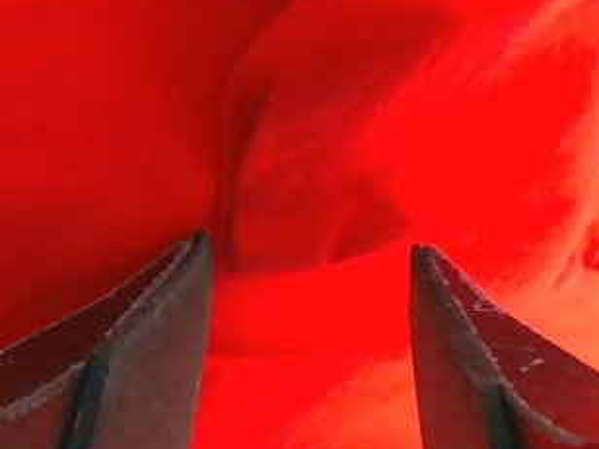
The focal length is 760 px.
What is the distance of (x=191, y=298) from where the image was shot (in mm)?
128

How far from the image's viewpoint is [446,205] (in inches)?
5.84

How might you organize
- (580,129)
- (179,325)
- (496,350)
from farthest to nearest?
(580,129) → (179,325) → (496,350)

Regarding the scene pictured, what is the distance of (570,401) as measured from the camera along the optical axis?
7.5cm

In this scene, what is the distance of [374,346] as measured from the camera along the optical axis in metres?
0.175

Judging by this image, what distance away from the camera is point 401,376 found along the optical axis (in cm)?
18.7

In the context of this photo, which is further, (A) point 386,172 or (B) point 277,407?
(B) point 277,407

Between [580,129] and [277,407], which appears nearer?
[580,129]

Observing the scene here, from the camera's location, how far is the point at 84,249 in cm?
12.9

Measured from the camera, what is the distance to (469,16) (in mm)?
124

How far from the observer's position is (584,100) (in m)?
0.140

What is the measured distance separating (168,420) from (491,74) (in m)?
0.078

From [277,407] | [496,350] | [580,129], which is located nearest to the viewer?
[496,350]

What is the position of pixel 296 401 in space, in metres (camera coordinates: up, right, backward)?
(-0.039, 0.000, -0.174)

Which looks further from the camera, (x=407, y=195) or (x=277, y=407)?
(x=277, y=407)

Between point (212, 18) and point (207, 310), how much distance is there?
52mm

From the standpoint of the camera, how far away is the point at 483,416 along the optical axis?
72 millimetres

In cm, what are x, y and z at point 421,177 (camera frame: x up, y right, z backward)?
(0.9, 2.3, -14.4)

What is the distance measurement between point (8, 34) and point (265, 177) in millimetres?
49

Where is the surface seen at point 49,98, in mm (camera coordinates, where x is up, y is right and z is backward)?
(19, -38, -116)

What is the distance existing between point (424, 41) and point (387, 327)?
70 millimetres

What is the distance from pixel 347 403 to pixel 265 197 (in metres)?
0.066
